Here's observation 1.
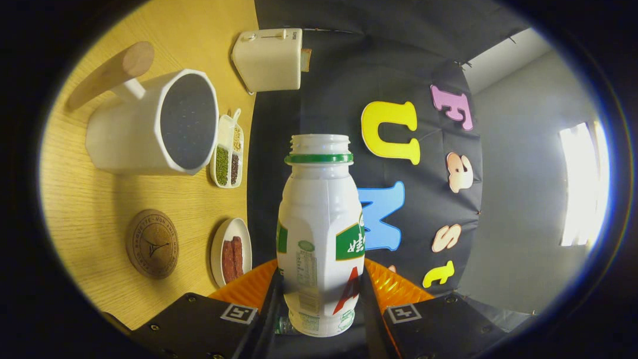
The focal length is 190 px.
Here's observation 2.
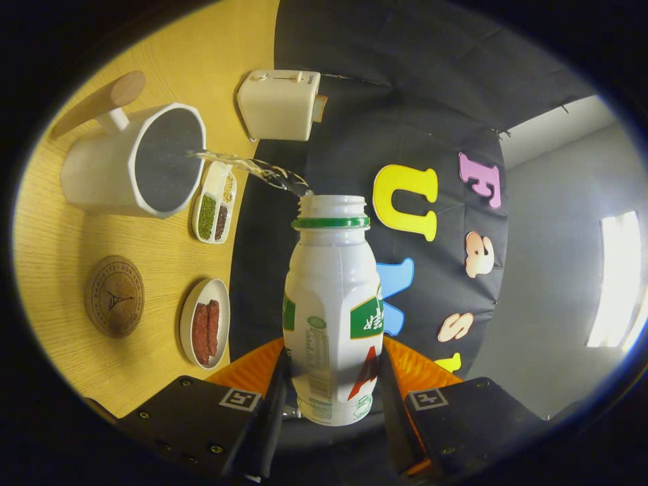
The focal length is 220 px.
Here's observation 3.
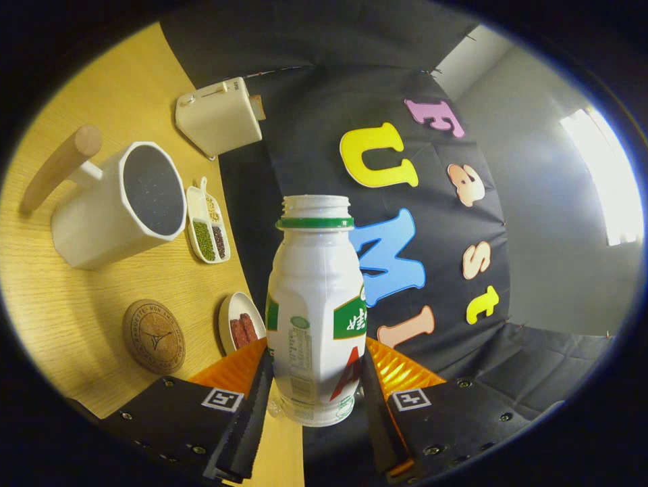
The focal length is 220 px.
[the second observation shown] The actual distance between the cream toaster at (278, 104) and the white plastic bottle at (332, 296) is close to 490 mm.
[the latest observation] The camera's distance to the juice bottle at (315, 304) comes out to 93 mm.
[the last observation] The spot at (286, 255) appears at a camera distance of 99 mm.
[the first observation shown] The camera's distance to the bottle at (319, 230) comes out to 93 mm.
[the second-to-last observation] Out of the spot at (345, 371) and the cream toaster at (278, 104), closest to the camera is the spot at (345, 371).
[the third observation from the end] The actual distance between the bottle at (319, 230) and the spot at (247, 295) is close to 61 mm.
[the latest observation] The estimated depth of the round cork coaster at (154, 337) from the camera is 160 mm.
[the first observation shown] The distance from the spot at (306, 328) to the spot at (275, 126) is 780 mm.
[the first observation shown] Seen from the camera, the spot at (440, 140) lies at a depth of 862 mm.
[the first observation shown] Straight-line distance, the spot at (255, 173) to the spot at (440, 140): 919 mm.
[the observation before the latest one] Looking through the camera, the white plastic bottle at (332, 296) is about 92 mm away.
